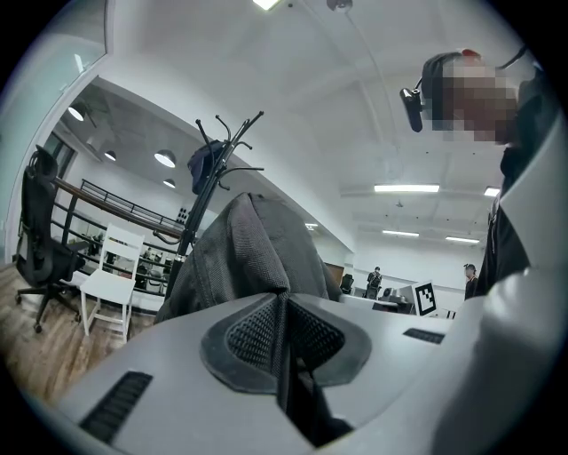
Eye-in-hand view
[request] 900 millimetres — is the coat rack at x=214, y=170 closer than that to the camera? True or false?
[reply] True
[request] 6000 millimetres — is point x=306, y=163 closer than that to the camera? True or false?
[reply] True
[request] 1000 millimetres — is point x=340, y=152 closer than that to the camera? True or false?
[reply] False
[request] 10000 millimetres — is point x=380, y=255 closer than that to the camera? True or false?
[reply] True
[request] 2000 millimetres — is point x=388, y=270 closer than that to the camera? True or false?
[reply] False
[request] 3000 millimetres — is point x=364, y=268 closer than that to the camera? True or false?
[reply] False
